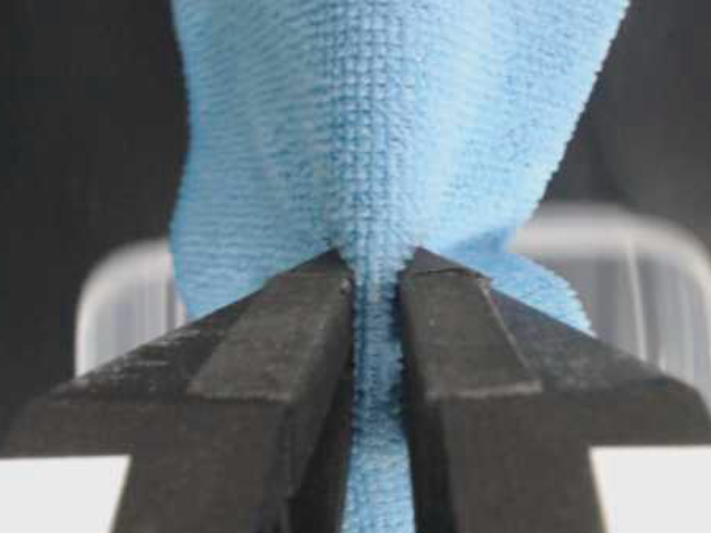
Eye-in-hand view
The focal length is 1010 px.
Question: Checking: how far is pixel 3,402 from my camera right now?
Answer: approx. 38.1 cm

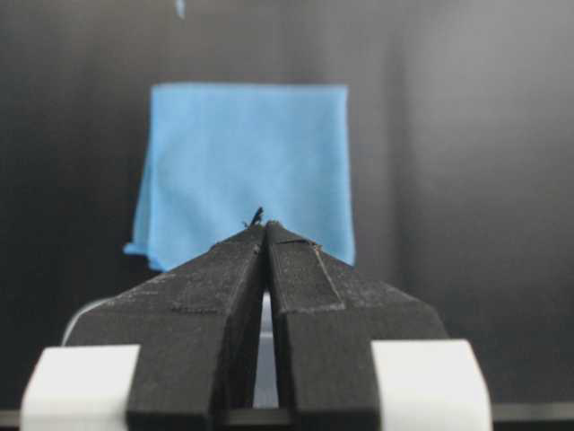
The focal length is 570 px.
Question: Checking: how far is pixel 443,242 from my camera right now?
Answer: approx. 40.5 cm

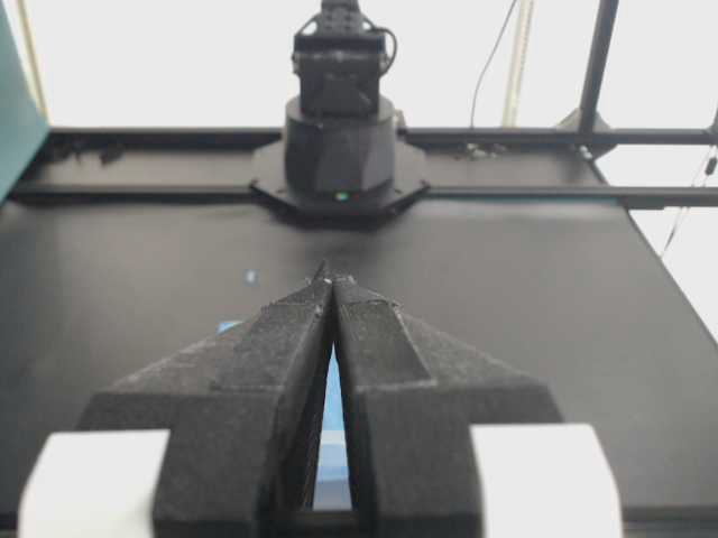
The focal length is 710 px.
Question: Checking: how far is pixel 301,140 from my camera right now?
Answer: approx. 74.6 cm

